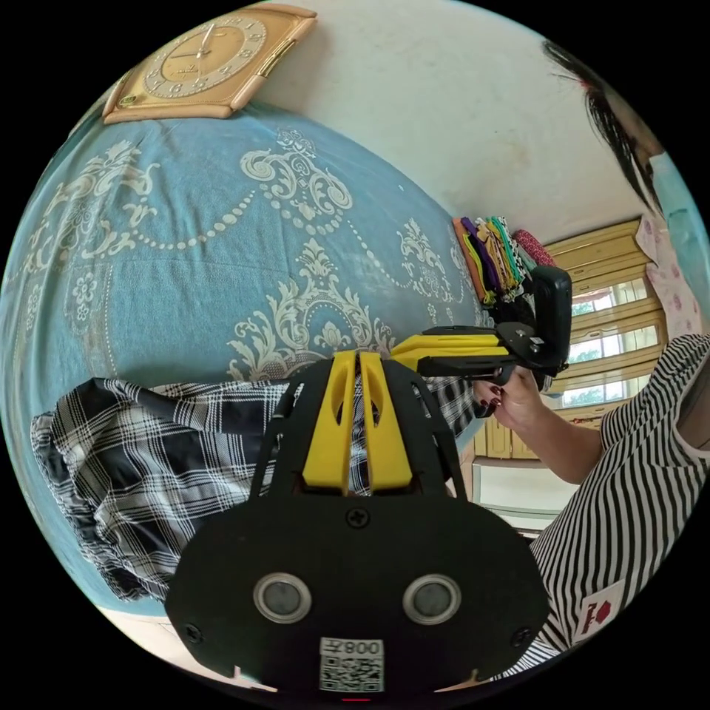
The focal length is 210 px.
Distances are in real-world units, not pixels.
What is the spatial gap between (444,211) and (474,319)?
582mm

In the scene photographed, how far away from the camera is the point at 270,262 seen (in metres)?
0.259

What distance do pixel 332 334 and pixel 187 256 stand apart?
0.231m

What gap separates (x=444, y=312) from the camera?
1.915 feet

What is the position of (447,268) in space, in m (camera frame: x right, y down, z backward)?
(0.327, -0.341, -0.676)

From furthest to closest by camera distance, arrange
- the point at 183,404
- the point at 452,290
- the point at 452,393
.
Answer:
1. the point at 452,290
2. the point at 452,393
3. the point at 183,404

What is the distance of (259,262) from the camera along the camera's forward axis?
0.249 m

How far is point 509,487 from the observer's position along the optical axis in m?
1.655

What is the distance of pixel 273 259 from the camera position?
262 mm

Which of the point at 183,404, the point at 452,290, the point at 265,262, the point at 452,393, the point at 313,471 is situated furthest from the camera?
the point at 452,290

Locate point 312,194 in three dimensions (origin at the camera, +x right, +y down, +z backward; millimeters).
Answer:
(-88, -324, -321)

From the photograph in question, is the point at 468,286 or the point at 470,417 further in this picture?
the point at 468,286

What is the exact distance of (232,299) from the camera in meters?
0.222

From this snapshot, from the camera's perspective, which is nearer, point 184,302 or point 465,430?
point 184,302

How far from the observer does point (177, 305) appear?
17.6cm

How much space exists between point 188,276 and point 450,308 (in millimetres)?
666

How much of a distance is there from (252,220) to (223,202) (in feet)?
0.187

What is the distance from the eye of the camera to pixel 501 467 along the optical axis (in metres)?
1.671

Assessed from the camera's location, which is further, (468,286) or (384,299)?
(468,286)

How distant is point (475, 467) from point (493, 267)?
2059 mm

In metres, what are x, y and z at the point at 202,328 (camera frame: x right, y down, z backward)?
(-0.176, -0.038, -0.195)

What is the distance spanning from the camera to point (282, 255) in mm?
272

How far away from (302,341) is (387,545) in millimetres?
262
